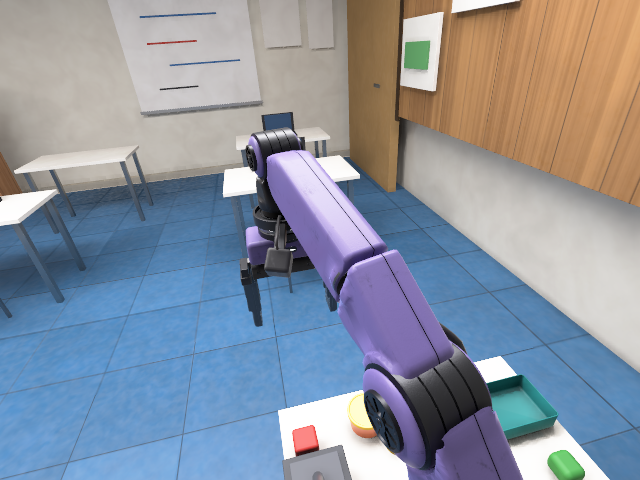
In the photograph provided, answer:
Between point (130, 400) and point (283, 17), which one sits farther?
point (283, 17)

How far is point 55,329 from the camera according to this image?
7.513 feet

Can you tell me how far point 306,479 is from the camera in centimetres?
70.5

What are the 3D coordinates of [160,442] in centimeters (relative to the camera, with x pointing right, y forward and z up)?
(-74.7, 156.9, -94.9)

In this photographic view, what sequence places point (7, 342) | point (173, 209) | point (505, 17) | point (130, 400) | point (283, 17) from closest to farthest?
point (130, 400) < point (505, 17) < point (7, 342) < point (173, 209) < point (283, 17)

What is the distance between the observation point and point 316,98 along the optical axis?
4988 mm

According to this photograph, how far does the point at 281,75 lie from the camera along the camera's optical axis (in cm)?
473.9

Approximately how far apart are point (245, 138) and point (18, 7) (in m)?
3.000

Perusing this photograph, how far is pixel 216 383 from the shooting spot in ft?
6.008

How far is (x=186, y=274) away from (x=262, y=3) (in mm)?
3615

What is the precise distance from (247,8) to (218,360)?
428.3cm

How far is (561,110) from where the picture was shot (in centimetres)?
165.1

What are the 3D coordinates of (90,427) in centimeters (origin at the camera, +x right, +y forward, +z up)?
(-113.5, 165.5, -92.7)

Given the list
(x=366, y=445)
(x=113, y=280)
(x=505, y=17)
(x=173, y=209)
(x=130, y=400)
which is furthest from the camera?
(x=173, y=209)

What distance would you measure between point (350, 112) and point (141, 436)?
4.538 meters

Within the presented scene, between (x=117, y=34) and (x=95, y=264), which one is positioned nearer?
(x=95, y=264)

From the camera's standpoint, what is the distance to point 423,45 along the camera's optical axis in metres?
2.623

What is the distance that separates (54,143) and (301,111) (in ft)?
11.178

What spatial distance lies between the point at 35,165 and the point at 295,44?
3.365 meters

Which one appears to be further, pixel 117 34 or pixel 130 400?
pixel 117 34

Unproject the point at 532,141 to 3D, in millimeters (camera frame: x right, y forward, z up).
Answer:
(1174, 1849, 544)

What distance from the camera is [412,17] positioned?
9.329ft

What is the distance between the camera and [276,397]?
1.734 metres
